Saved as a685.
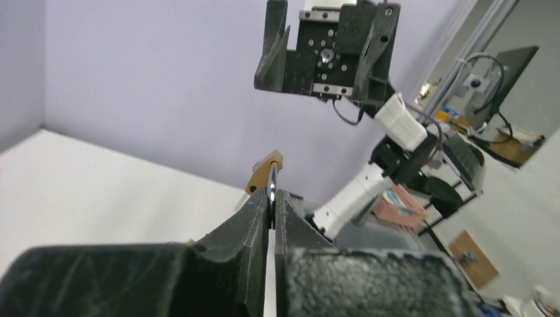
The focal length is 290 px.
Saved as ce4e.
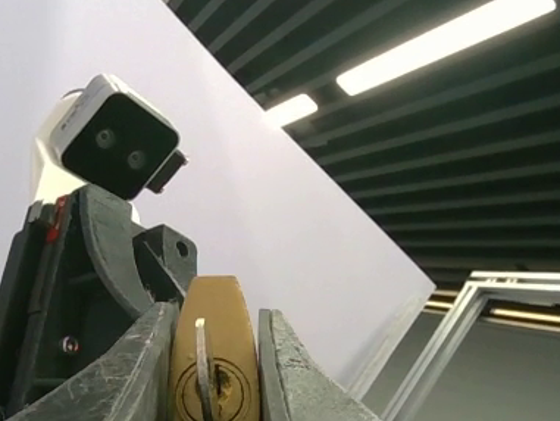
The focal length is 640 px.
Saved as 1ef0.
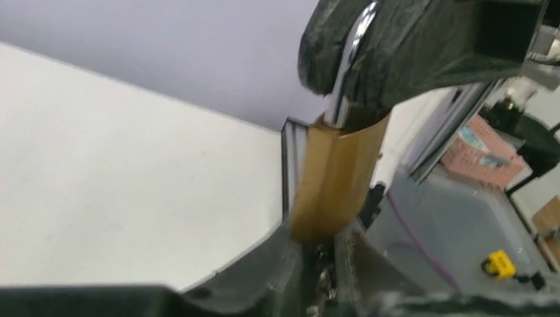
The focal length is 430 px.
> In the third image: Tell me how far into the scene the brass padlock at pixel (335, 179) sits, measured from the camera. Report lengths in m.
Depth: 0.097 m.
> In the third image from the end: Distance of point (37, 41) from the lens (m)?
Around 0.699 m.
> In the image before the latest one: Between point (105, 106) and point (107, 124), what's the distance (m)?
Around 0.008 m.
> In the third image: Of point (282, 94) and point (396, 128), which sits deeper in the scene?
Farther: point (282, 94)
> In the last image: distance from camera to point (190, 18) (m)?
I'd estimate 0.729 m.
